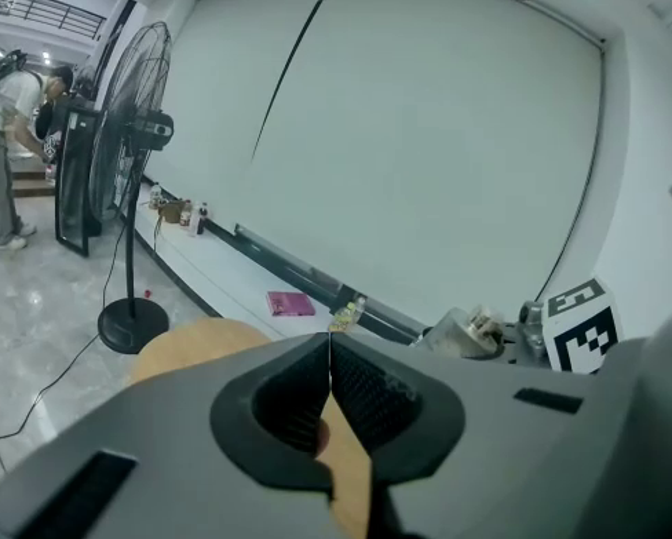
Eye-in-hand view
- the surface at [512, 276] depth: 841 mm
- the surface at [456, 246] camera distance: 884 mm
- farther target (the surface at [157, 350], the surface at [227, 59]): the surface at [227, 59]
